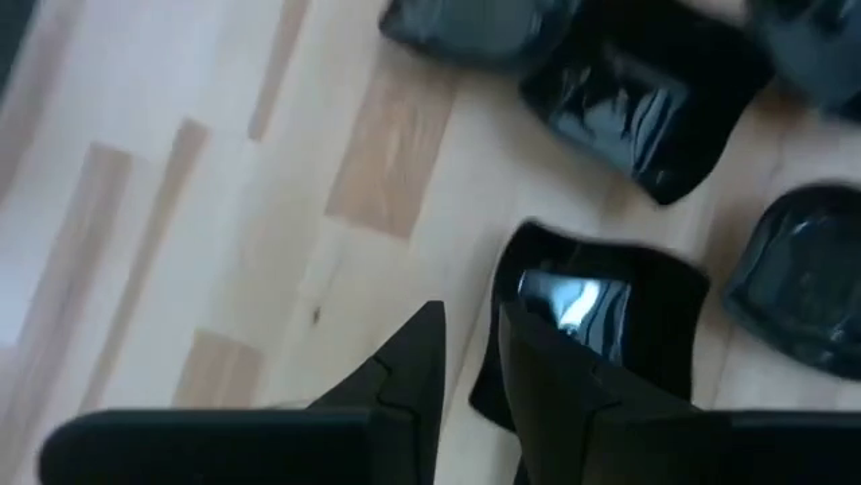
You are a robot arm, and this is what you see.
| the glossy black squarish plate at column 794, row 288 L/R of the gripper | right |
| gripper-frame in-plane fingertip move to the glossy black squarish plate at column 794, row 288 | right 15.1 cm / down 3.0 cm |
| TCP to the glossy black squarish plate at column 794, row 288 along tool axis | 7.8 cm |
